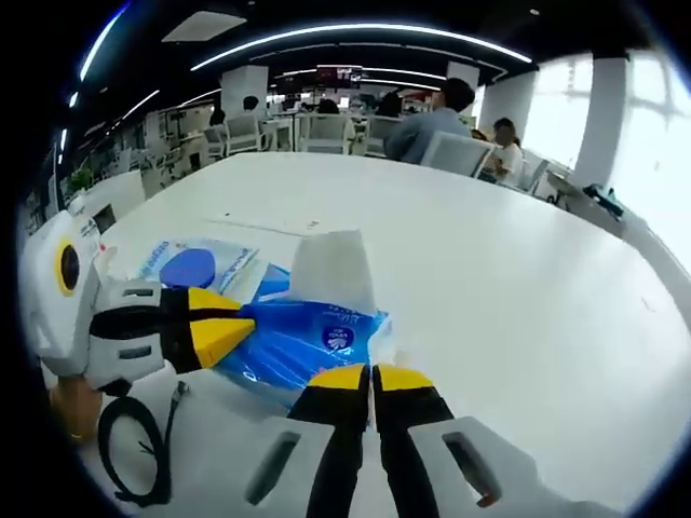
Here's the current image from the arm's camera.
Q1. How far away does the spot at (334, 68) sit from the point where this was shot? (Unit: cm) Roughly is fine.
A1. Depth: 230cm.

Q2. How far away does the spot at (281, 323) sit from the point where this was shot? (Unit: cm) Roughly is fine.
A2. Depth: 14cm.

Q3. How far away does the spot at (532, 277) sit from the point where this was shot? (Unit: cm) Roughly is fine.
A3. Depth: 32cm.

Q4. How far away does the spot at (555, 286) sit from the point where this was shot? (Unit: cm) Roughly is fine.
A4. Depth: 31cm.

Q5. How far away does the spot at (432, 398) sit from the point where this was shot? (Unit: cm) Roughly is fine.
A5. Depth: 7cm.

